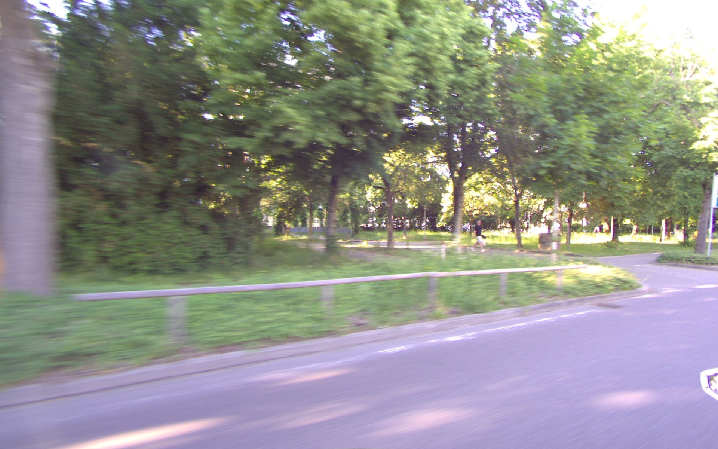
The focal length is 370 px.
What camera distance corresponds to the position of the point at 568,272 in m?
9.27

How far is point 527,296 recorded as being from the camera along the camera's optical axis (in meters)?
8.30

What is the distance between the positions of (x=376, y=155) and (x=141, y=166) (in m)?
6.38

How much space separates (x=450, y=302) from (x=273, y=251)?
38.0 ft

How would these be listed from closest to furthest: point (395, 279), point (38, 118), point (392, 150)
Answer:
point (38, 118) < point (395, 279) < point (392, 150)

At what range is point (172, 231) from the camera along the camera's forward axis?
9.66 meters

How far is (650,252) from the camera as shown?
20251 mm

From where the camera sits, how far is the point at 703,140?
590 inches

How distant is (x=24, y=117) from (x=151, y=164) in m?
6.50

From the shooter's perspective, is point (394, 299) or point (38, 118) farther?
point (394, 299)

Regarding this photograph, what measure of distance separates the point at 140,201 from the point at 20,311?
561cm

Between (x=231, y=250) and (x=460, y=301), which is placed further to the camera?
(x=231, y=250)

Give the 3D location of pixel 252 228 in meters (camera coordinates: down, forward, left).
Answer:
(0.03, 12.37, 3.65)

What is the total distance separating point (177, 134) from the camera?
30.8 ft

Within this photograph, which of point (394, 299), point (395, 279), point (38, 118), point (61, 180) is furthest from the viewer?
point (61, 180)

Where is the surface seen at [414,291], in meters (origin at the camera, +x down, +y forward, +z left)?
(1.26, 7.53, -1.08)

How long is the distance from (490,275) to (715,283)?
9.23m

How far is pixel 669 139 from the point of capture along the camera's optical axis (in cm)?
1611

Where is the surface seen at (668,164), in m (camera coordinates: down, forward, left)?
(-2.87, 17.44, -14.53)

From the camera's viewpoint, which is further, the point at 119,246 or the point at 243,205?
the point at 243,205

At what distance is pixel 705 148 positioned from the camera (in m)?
15.0

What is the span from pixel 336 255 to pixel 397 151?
4.13 metres

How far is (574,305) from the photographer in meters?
8.04
